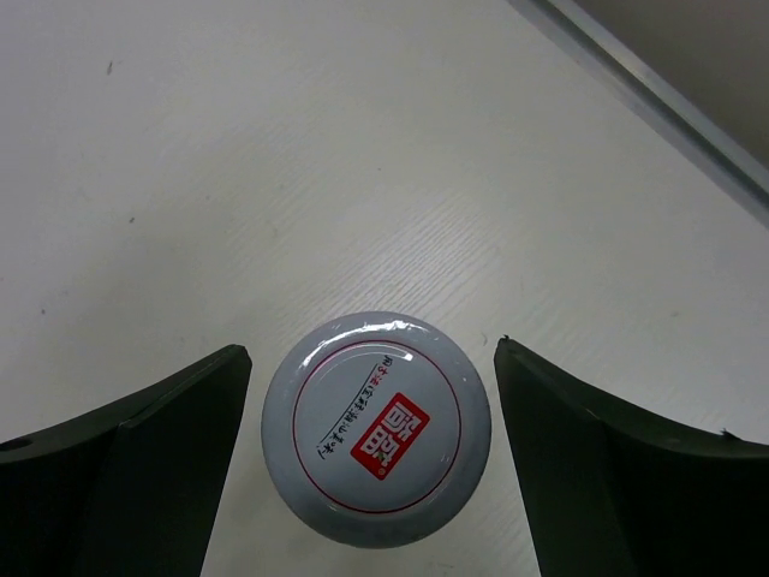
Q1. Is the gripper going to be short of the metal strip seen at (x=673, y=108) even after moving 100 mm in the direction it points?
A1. Yes

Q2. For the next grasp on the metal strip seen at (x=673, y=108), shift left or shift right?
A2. Right for the metal strip seen at (x=673, y=108).

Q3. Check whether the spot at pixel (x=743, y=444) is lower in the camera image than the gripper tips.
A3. Yes.

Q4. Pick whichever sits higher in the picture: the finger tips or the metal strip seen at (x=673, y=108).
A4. In the picture, the metal strip seen at (x=673, y=108) appears higher than the finger tips.

